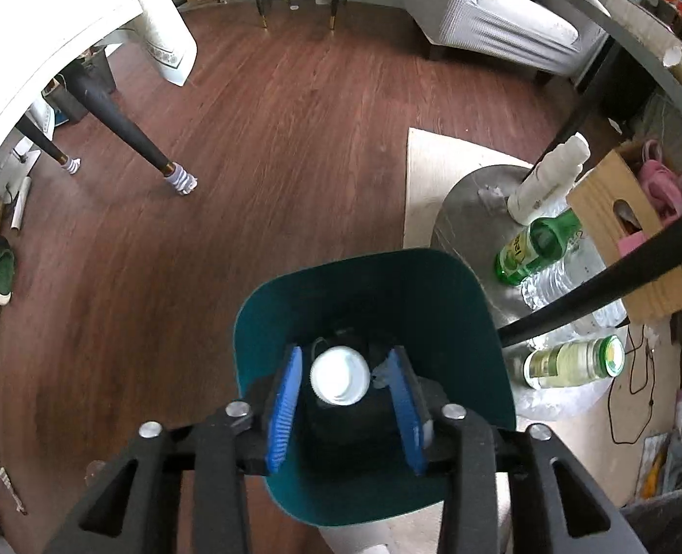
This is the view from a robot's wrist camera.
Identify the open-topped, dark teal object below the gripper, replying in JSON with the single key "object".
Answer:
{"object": "bin"}
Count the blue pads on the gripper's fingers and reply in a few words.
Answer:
Two blue pads
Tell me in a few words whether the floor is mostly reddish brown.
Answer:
Yes, it is.
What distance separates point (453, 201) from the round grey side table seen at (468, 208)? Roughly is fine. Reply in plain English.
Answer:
Taking depth into account, point (453, 201) and the round grey side table seen at (468, 208) are 1 inch apart.
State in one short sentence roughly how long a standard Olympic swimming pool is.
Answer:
An Olympic swimming pool is 50 metres long.
